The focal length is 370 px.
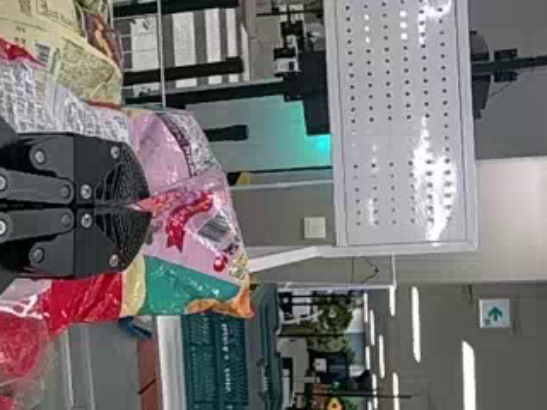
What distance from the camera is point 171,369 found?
1.030 metres

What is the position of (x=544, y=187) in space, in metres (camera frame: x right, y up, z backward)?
(1.462, 0.097, -1.977)

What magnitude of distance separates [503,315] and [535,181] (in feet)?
4.213

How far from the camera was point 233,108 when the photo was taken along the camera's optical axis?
7.335 feet

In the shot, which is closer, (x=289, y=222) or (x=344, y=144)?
(x=344, y=144)

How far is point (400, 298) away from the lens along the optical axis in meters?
3.051

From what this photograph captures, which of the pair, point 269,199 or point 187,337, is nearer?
point 187,337

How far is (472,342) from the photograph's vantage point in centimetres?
297.0

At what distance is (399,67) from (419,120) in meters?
0.079

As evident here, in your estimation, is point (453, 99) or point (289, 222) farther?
point (289, 222)

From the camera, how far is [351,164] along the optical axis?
20.38 inches

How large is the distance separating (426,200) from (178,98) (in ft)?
4.083

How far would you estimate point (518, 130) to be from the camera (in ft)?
8.257

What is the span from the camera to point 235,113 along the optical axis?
7.319 ft

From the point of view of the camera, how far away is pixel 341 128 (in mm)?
519

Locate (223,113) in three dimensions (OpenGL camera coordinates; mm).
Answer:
(-304, 553, -2240)

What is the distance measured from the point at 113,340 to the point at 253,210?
1.184 meters
